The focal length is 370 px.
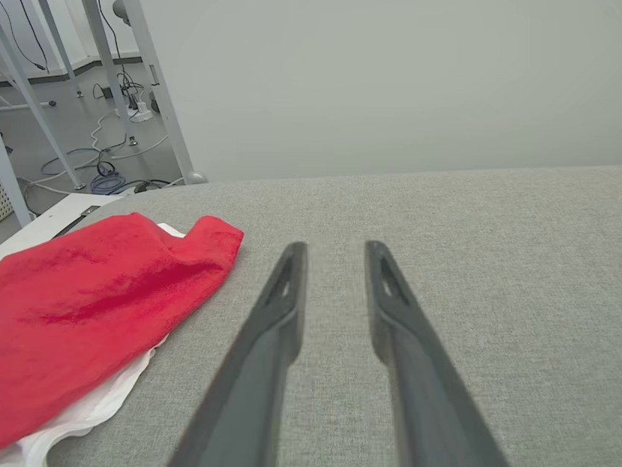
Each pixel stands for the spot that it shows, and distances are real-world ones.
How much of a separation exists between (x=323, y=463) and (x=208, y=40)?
24.07 inches

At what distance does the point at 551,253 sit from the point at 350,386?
206mm

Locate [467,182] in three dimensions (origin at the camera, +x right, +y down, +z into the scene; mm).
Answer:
(184, -60, 421)

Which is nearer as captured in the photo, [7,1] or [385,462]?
[385,462]

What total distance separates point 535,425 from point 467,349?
5.6 centimetres

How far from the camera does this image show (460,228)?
0.339 m

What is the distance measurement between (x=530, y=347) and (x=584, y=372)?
0.033 metres

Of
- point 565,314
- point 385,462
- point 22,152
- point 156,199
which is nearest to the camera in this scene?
point 385,462

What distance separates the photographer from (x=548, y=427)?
0.201 m

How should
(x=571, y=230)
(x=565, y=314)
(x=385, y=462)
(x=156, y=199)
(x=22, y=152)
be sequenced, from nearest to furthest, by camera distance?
(x=385, y=462) < (x=565, y=314) < (x=571, y=230) < (x=156, y=199) < (x=22, y=152)

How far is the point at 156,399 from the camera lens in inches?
9.52

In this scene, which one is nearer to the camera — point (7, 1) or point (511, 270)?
point (511, 270)

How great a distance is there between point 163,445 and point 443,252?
0.251 metres

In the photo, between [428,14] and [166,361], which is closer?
[166,361]

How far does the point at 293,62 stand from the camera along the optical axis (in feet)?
1.953

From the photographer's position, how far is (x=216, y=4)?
0.554 metres

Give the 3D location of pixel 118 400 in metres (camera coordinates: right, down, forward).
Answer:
(-0.127, 0.110, 0.241)

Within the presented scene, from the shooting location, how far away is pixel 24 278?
0.881 feet

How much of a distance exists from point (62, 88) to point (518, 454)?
2857 mm

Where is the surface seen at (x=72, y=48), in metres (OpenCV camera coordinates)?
(-1.574, -1.223, 2.386)

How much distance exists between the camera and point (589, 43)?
52.4cm

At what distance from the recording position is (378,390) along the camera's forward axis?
229 mm

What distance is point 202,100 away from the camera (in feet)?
2.155
